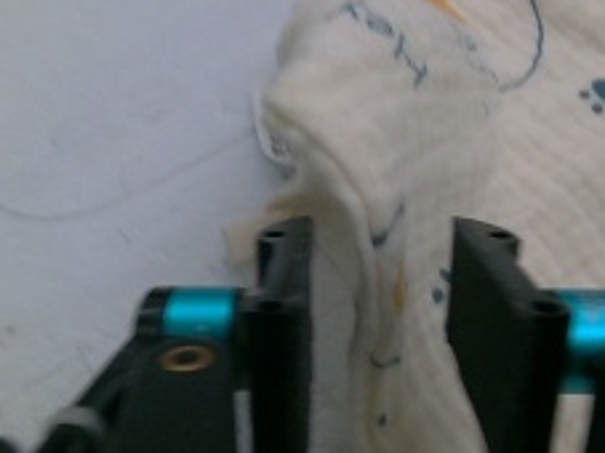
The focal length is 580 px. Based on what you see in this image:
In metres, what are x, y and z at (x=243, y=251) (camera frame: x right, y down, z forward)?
(-0.014, 0.006, 0.141)

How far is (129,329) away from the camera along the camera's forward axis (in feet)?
0.435

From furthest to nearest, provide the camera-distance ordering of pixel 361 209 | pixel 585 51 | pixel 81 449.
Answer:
pixel 585 51, pixel 361 209, pixel 81 449

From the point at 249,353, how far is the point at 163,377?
0.040ft

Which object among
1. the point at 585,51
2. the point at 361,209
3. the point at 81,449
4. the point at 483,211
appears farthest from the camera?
the point at 585,51

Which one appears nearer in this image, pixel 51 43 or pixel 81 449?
pixel 81 449

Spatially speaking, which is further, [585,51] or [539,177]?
[585,51]

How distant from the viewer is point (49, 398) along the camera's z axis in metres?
0.125

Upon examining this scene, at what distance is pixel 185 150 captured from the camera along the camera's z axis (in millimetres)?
161

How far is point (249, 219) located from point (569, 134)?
94 millimetres

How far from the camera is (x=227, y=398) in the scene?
63mm

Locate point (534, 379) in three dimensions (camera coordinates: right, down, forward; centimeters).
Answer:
(3.0, 2.0, 7.2)

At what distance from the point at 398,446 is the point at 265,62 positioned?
122 mm

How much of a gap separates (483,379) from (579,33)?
0.147 meters

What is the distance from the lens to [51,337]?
132 millimetres

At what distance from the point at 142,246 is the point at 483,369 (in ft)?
0.299

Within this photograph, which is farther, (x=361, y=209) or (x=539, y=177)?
(x=539, y=177)

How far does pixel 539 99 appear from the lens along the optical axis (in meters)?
0.169

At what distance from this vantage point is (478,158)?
15.0 cm

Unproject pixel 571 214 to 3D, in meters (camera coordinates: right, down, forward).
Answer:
(0.070, -0.003, 0.147)

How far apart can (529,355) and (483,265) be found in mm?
17

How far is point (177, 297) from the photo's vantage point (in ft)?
0.273

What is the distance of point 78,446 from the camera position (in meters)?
0.062
